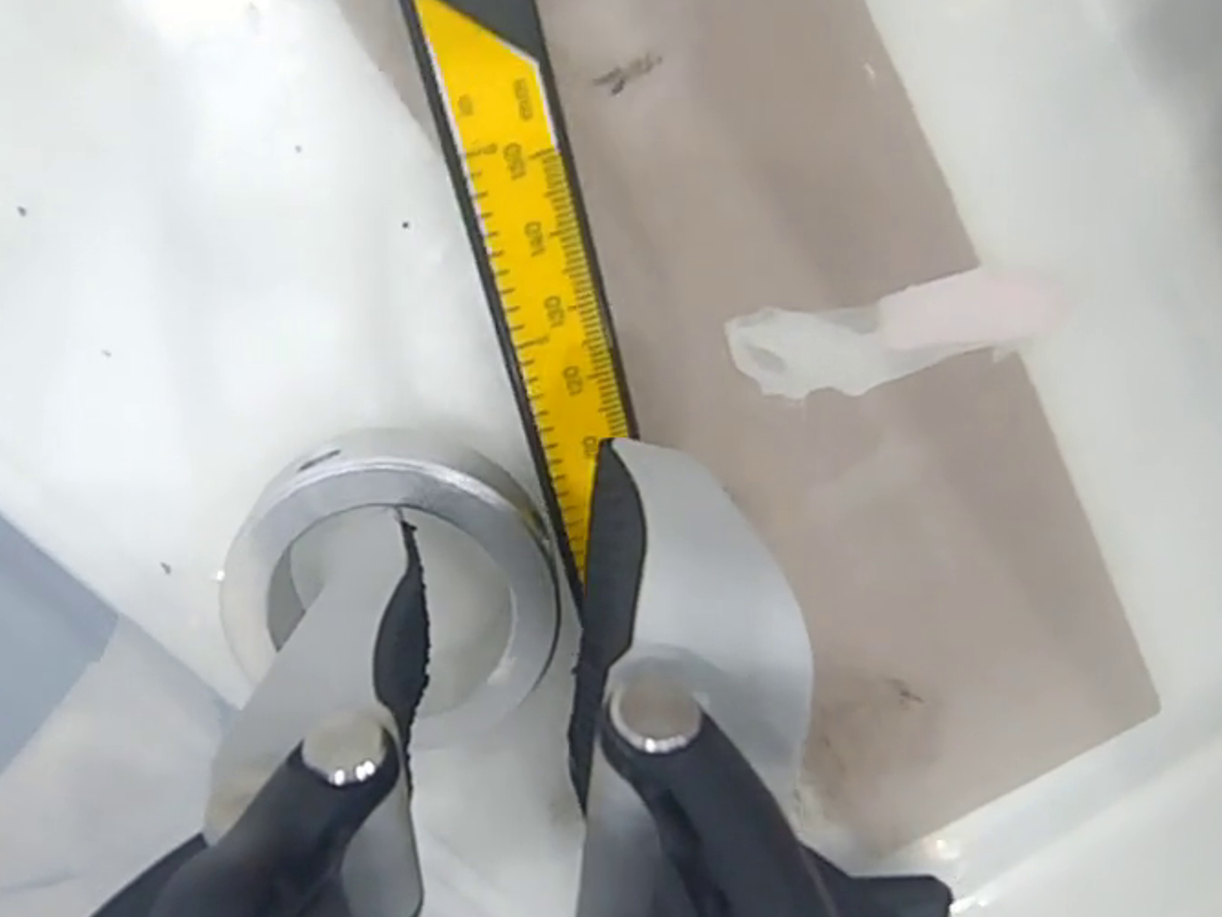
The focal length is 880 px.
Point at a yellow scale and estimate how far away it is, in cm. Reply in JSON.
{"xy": [538, 257], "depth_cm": 11.7}
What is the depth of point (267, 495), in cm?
13.2
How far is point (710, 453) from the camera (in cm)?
13.5
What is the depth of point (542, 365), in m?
0.122
